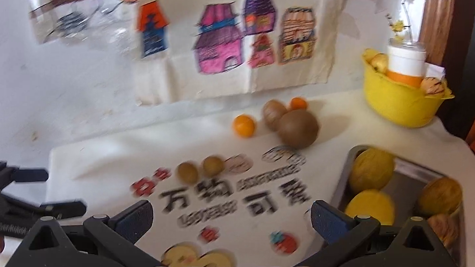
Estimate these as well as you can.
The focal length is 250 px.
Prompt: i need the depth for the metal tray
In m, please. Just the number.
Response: 0.297

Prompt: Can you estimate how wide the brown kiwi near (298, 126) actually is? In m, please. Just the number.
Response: 0.059

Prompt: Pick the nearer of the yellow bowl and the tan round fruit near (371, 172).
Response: tan round fruit

